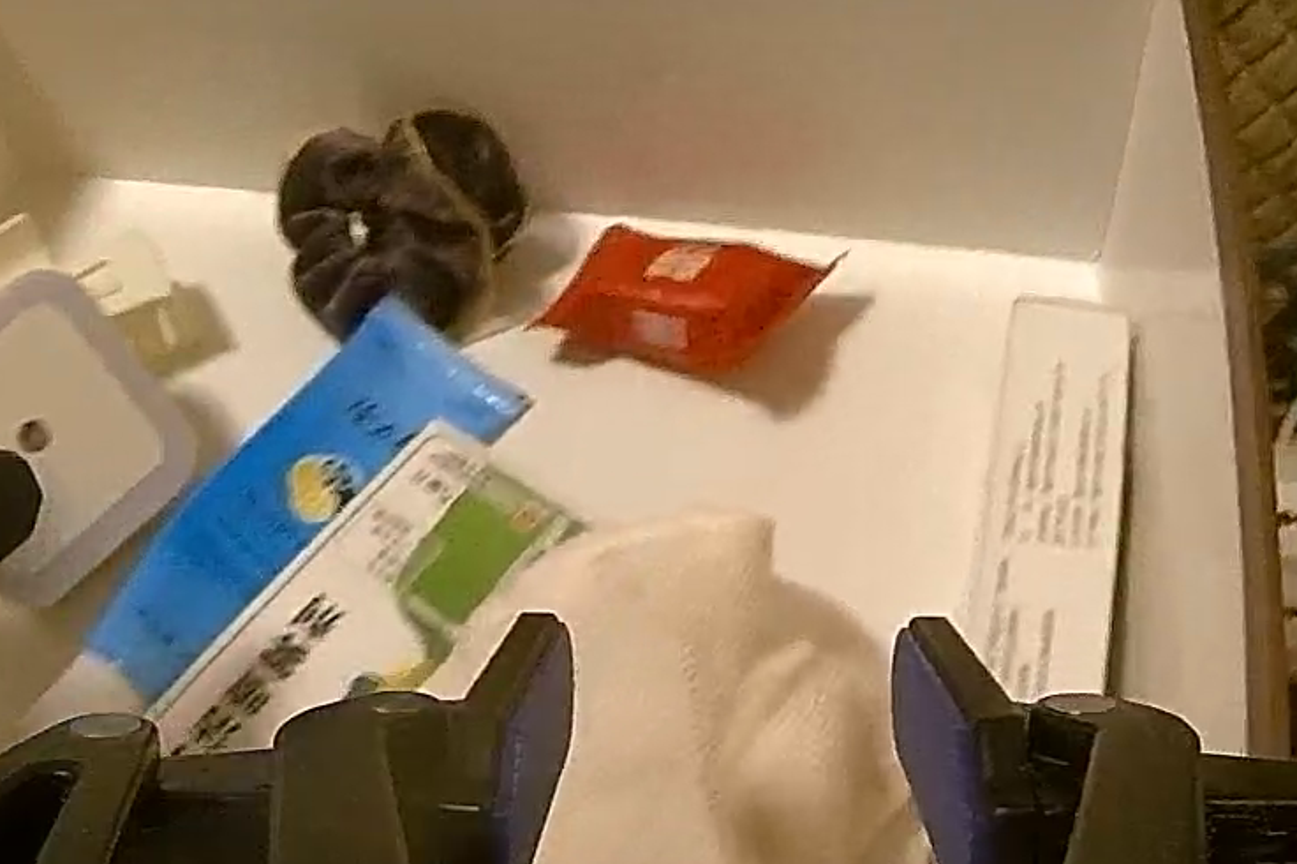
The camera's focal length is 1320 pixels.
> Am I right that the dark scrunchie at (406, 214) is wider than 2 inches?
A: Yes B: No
A
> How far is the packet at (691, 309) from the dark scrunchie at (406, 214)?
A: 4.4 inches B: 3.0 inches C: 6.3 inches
B
